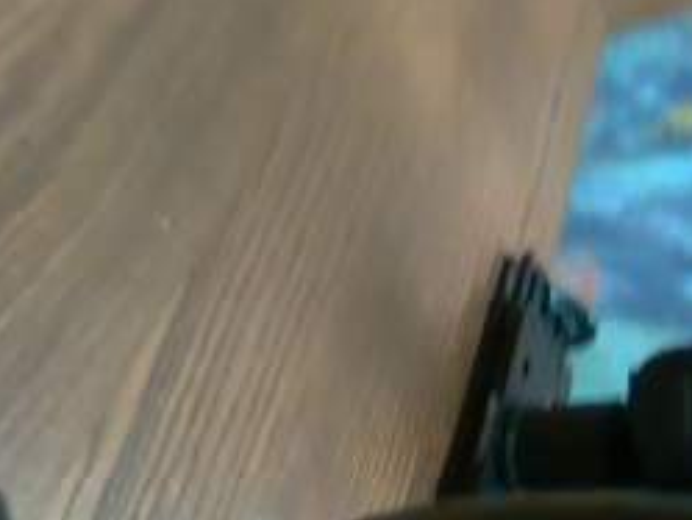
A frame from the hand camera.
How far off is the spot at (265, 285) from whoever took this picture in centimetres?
Judging by eye, the spot at (265, 285) is 41.7 cm from the camera.
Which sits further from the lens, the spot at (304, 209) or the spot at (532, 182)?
From the camera's viewpoint, the farther of the spot at (532, 182) and the spot at (304, 209) is the spot at (532, 182).
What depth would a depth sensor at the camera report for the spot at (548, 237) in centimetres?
From the viewpoint of this photo, the spot at (548, 237) is 70.4 cm away.
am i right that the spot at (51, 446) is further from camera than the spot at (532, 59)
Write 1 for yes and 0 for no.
0
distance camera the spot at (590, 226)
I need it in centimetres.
The spot at (590, 226) appears at a camera distance of 116.1 cm.
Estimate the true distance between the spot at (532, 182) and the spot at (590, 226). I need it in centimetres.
In the real scene, the spot at (532, 182) and the spot at (590, 226) are separated by 49.1 cm, point to point.
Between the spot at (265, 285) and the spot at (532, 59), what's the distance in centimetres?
The vector from the spot at (265, 285) to the spot at (532, 59) has a length of 41.4 cm.
